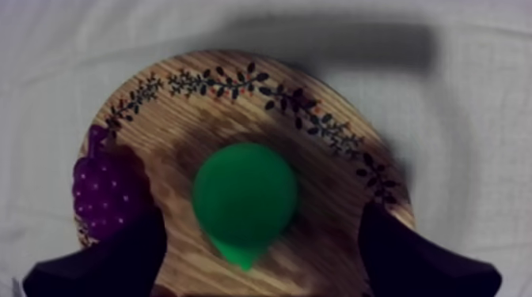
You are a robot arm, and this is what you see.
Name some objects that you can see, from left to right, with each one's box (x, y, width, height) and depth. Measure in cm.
- purple toy grapes: [72, 126, 81, 114], 19.7 cm
- round wooden board: [93, 51, 321, 245], 22.0 cm
- green plastic toy: [192, 143, 105, 127], 16.8 cm

